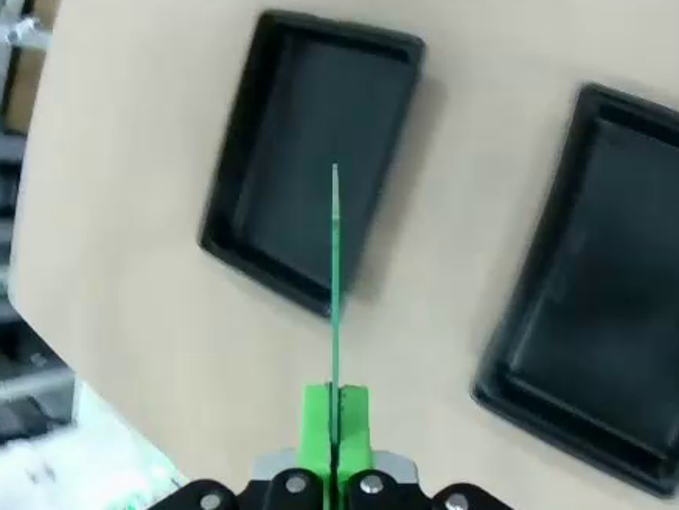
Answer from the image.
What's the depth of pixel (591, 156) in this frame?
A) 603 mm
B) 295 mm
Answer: B) 295 mm
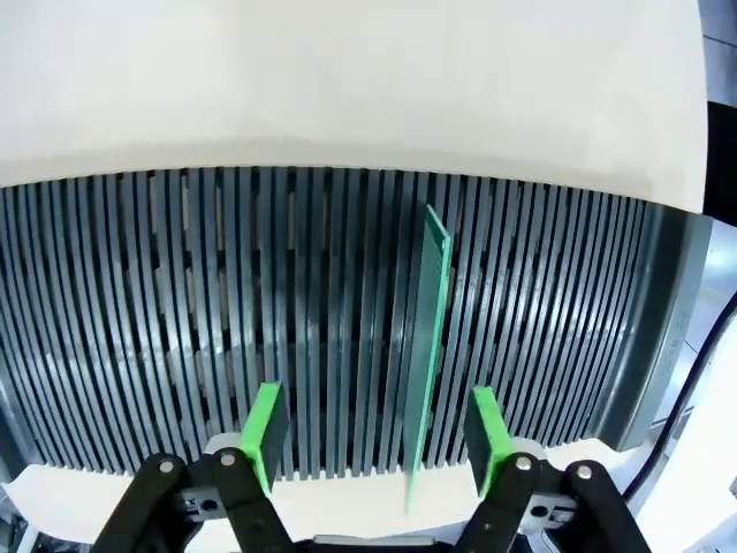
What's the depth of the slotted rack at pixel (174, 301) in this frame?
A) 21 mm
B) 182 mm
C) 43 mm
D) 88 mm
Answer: B) 182 mm
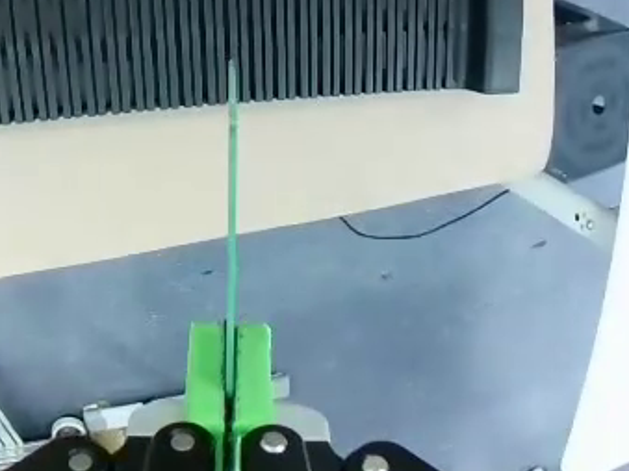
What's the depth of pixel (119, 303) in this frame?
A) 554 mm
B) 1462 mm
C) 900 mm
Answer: B) 1462 mm
